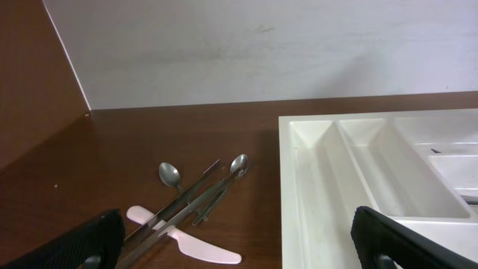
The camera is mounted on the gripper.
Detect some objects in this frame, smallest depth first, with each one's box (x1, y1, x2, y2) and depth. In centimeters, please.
- pink plastic knife: [126, 205, 241, 265]; 27.7 cm
- white cutlery tray: [279, 110, 478, 269]; 30.7 cm
- metal spoon: [159, 162, 184, 194]; 37.0 cm
- metal spoon: [193, 154, 249, 226]; 39.2 cm

